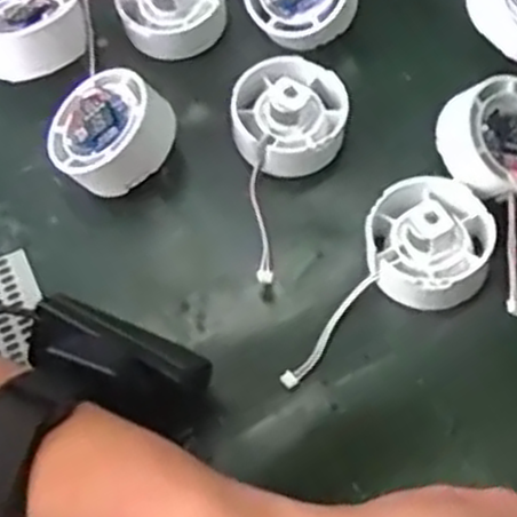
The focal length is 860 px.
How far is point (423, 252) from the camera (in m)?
0.361
